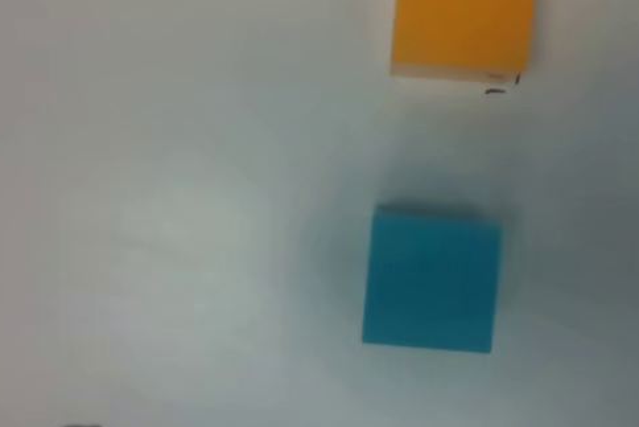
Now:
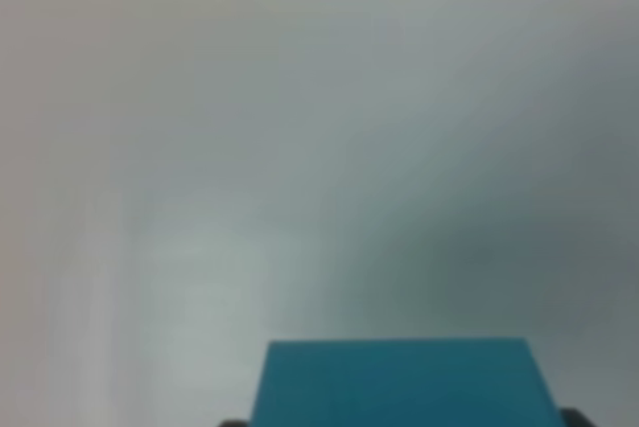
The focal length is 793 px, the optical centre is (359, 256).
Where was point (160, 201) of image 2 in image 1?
out of view
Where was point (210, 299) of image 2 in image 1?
out of view
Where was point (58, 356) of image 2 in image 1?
out of view
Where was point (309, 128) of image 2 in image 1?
out of view
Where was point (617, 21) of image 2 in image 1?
out of view
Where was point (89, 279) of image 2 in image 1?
out of view
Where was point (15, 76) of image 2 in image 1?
out of view
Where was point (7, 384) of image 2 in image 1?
out of view
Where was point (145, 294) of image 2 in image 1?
out of view
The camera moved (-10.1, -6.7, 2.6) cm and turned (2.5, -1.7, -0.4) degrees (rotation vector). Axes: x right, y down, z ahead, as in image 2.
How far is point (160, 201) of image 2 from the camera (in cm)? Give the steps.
In image 1: out of view, so can't triangulate
Depth by eye ≈ 25.8 cm
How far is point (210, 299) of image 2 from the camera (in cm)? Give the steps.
In image 1: out of view, so can't triangulate
Depth by eye ≈ 25.9 cm
